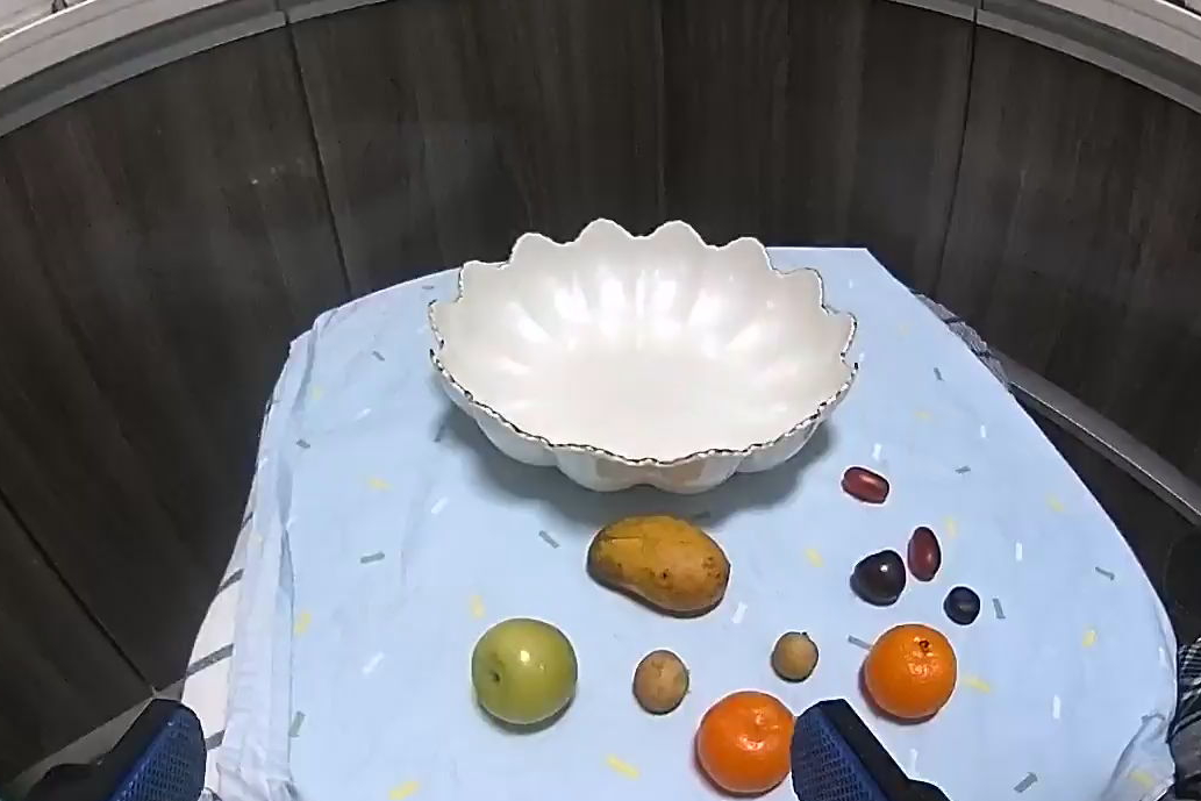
**Question:** Is the green apple's center x pixel coordinate greater than the red grape at (926, 551)'s?
**Answer:** no

**Question:** If this photo were flipped vertically, top to bottom, would the red grape at (926, 551) be on the left or right side of the green apple?
**Answer:** right

